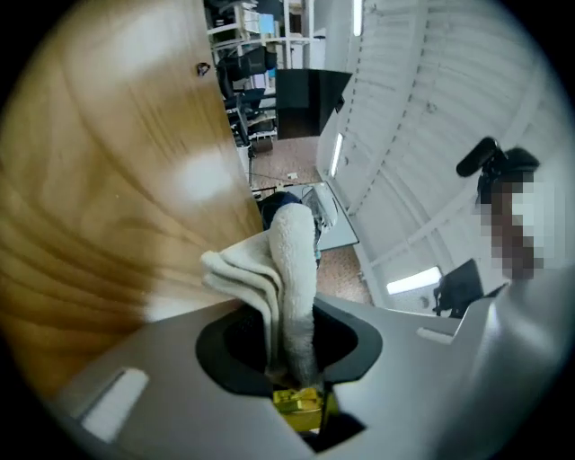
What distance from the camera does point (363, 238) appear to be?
331.2 centimetres

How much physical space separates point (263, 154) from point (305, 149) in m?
1.674

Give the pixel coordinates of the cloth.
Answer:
(289,260)

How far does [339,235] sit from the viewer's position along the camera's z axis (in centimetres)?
159.2

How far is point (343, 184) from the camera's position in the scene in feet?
12.984

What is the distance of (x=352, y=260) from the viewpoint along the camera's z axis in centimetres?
302.7

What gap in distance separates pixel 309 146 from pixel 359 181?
9.764 feet

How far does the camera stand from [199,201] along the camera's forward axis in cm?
18.2

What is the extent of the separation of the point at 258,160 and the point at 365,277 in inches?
204.52

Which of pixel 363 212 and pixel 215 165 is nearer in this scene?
pixel 215 165

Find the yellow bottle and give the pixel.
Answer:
(296, 402)

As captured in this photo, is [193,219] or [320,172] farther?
[320,172]

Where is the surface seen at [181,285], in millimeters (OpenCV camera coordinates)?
(-114, 62, 117)

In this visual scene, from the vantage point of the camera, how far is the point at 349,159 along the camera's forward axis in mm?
3286

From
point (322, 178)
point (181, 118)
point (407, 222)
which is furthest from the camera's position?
point (322, 178)

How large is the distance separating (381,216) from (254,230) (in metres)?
3.046

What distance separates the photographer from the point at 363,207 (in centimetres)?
323.1

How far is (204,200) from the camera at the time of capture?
197 mm

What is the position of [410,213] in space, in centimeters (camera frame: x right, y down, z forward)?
(211.4, -24.7, 186.2)
